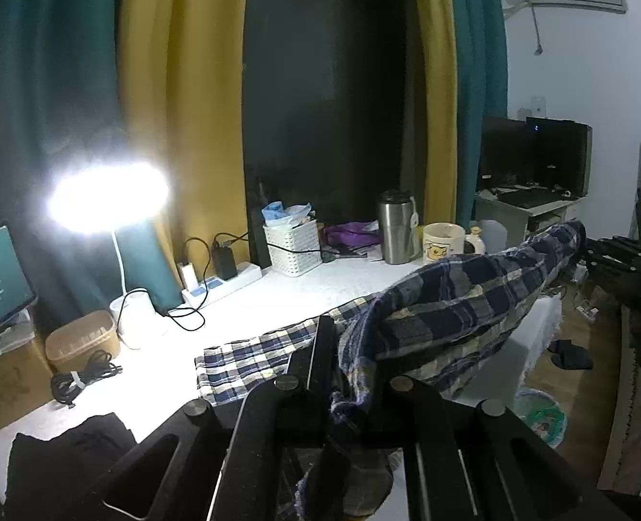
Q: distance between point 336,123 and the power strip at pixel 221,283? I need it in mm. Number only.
547

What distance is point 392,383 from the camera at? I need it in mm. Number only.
83

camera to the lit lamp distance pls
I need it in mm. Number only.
379

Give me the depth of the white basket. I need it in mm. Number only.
643

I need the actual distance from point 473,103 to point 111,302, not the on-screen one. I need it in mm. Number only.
1255

